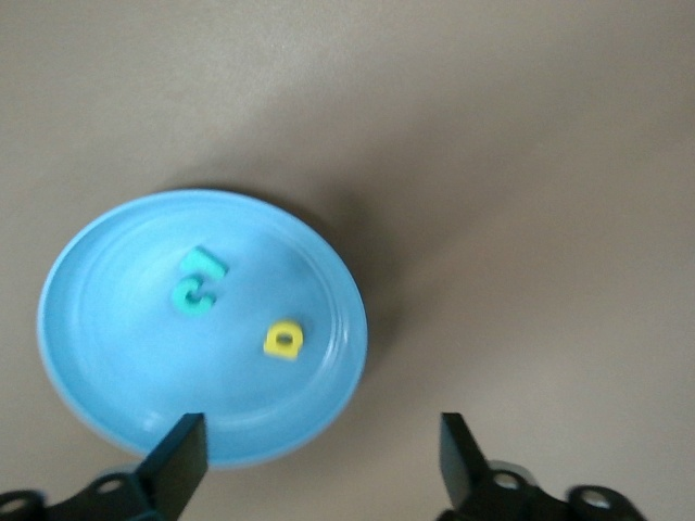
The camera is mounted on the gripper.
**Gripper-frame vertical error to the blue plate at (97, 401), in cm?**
Shift 3.8 centimetres down.

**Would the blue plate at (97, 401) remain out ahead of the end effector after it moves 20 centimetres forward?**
no

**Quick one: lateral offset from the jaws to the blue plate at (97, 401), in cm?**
Close to 15.8 centimetres to the left.

